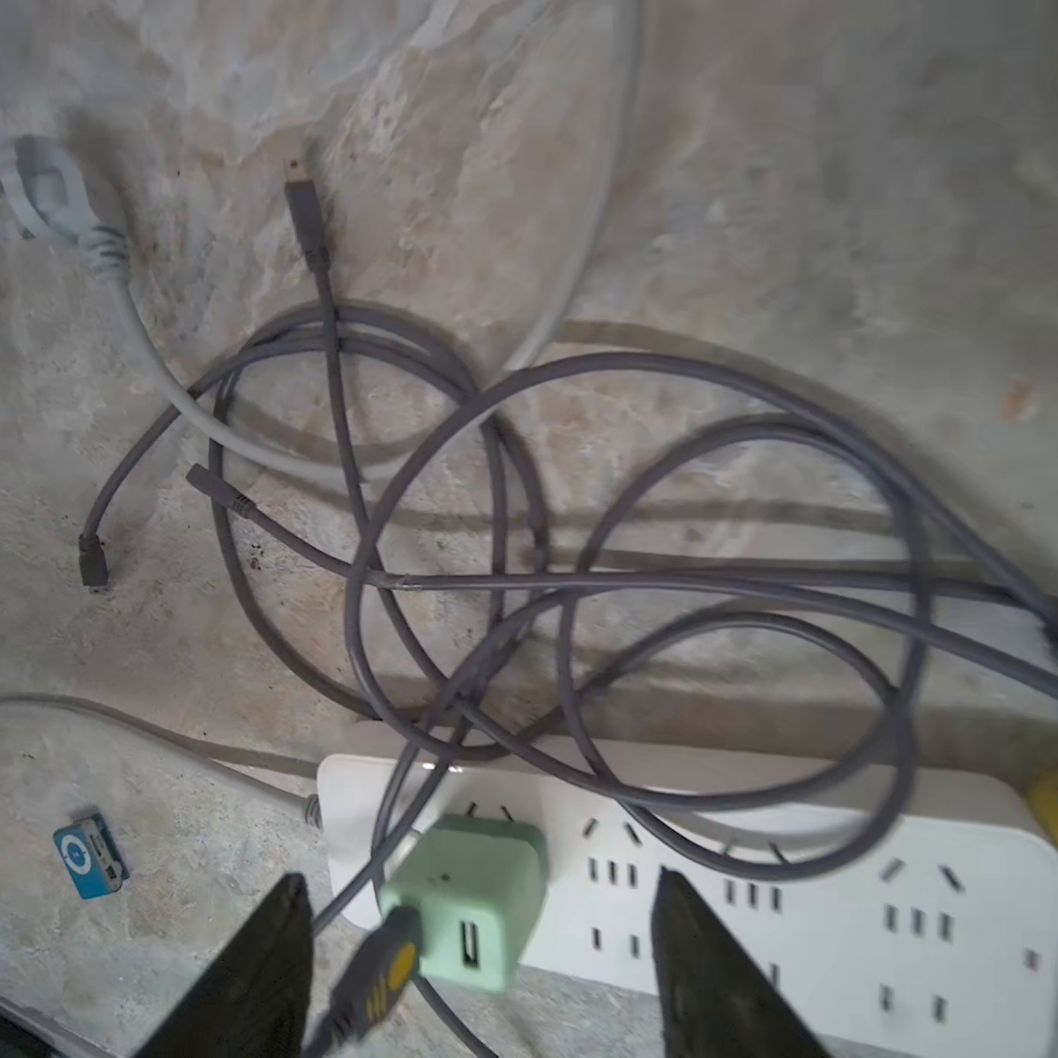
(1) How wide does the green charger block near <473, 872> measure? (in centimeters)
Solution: I'd put it at 5.0 cm.
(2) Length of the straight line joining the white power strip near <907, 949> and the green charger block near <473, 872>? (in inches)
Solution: Straight line: 5.0 in.
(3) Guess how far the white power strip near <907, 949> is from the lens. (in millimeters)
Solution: It's about 170 mm away.
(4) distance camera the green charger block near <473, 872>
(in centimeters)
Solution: It's 18.8 cm away.
